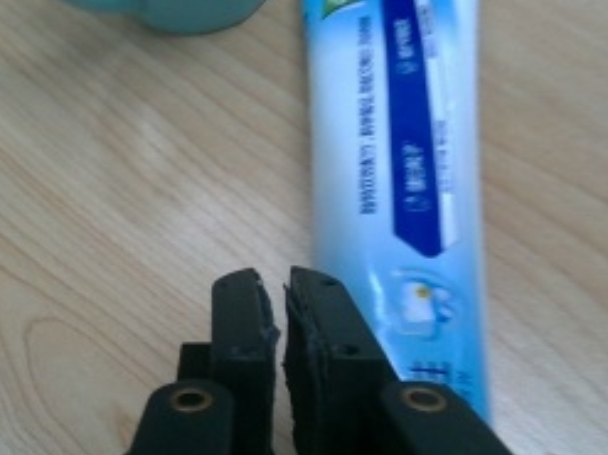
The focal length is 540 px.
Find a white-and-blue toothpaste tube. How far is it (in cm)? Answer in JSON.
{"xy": [390, 35], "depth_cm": 14.7}
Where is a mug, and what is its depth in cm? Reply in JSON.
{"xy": [173, 13], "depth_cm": 18.6}
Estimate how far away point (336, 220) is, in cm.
13.2
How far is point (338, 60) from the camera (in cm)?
15.1
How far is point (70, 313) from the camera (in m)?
0.161
